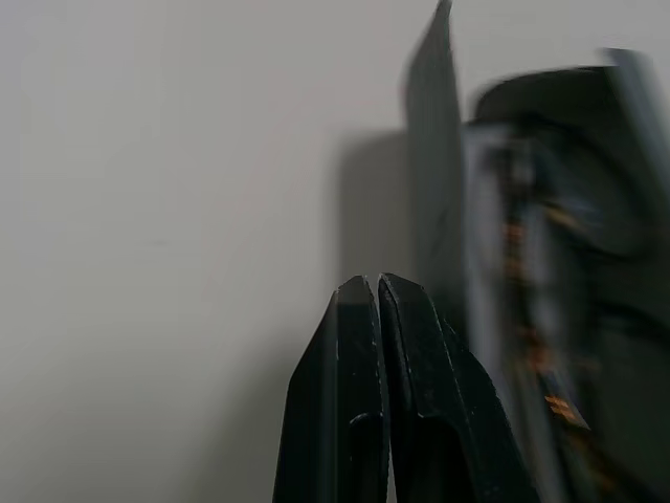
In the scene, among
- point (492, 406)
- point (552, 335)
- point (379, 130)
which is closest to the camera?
point (492, 406)

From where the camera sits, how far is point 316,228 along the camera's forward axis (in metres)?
0.149

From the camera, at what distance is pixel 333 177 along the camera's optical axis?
15.6cm

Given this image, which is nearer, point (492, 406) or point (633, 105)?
point (492, 406)

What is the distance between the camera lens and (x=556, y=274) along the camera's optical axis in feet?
0.407

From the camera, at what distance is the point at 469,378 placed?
6.3cm

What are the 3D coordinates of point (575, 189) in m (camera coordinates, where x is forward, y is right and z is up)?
(0.129, 0.075, 0.020)

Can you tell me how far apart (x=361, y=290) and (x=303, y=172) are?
8.8 centimetres

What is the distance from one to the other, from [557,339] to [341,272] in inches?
2.67

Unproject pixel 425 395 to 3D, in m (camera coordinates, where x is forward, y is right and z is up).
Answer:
(0.060, 0.013, -0.021)

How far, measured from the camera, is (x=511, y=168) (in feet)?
0.452

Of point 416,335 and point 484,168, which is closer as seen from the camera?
point 416,335

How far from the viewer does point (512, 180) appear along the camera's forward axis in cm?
13.6

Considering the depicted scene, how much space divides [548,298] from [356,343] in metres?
0.079

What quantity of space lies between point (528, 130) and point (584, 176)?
0.025m

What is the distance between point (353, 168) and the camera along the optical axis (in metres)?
0.157

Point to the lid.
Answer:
(432, 190)

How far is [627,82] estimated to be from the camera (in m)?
0.120
